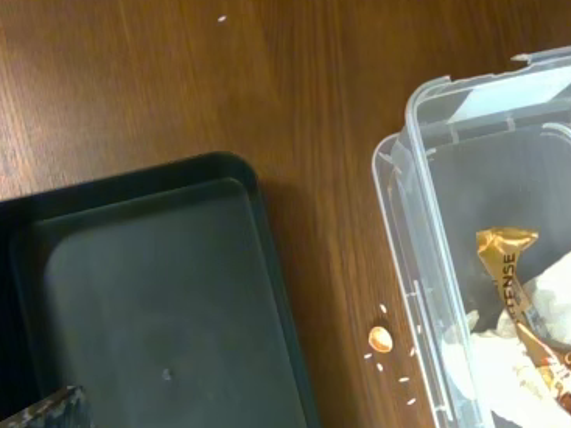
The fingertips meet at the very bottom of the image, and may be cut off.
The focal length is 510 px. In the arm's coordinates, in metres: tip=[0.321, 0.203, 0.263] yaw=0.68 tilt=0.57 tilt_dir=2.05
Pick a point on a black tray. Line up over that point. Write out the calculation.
Black tray: at (122, 270)
Spot straight below the gripper: (294, 320)
Gap right in the image ≈ -0.120 m
Gap up in the image ≈ 0.034 m
Image right, in the arm's axes = (cos(yaw), sin(yaw)) = (cos(0.68), sin(0.68)) = (0.778, 0.629)
Image up, in the arm's axes = (-sin(yaw), cos(yaw)) = (-0.629, 0.778)
Move = gap right × image right + gap up × image up = -0.120 × (0.778, 0.629) + 0.034 × (-0.629, 0.778) = (-0.115, -0.049) m
Goal = tip + move = (0.321, 0.203) + (-0.115, -0.049) = (0.206, 0.154) m
Length of the move = √((-0.115)² + (-0.049)²) = 0.125 m
Already lined up (within 0.02 m)? 0.125 ≥ 0.02, so no
